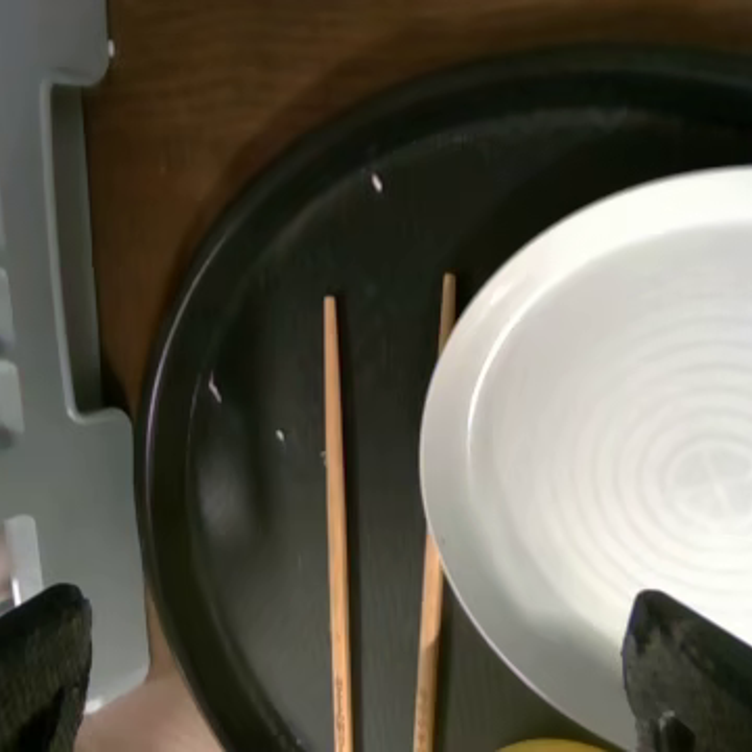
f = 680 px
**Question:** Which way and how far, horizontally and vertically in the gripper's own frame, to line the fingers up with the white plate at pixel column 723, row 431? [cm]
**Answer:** To line the gripper up with the white plate at pixel column 723, row 431 in its own frame, it should move 11.3 centimeters to the right and 3.1 centimeters down.

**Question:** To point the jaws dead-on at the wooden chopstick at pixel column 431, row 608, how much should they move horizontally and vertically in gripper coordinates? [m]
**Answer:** Move 0.030 meters to the right and 0.127 meters down.

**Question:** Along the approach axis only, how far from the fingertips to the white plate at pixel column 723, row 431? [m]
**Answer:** 0.110 meters in the pointing direction.

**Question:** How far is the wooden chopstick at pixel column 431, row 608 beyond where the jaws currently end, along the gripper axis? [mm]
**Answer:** Estimated 136 millimeters.

